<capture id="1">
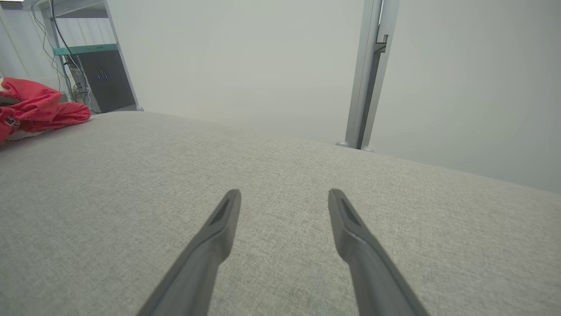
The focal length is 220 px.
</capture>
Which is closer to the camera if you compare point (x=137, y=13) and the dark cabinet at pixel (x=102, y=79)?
Point (x=137, y=13)
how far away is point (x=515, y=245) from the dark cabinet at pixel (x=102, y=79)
Approximately 2236 millimetres
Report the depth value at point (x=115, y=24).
Approximately 867 millimetres
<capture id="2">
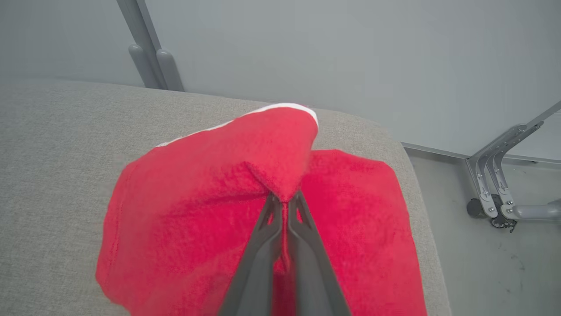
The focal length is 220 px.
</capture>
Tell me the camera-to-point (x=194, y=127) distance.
Approximately 270 millimetres
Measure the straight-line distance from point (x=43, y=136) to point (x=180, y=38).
Approximately 405 millimetres
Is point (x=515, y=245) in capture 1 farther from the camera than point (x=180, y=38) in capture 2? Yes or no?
No
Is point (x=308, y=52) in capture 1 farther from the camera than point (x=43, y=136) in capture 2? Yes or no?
Yes
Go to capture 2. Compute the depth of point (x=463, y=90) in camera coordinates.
Approximately 522 millimetres
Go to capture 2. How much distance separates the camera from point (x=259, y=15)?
Approximately 451 millimetres
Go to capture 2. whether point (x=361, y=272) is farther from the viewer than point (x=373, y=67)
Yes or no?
No
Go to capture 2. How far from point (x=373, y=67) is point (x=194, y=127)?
Approximately 459 millimetres
